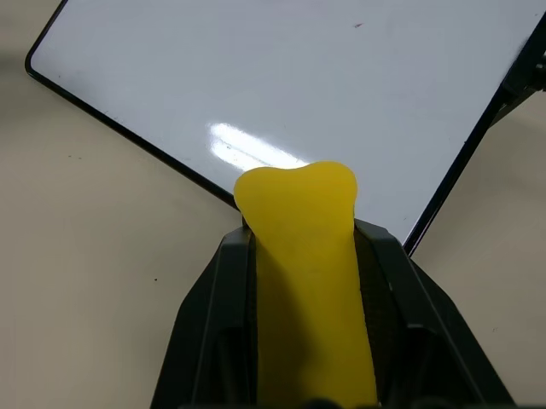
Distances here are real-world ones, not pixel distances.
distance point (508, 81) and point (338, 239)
13.0 centimetres
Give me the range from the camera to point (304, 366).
8.3 centimetres
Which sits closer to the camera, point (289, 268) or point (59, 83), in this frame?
point (289, 268)
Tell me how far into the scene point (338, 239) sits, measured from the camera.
9.1 centimetres
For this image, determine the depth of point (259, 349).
8.1 centimetres
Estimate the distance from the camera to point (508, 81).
15.4 centimetres
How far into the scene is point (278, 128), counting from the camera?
18.4 centimetres
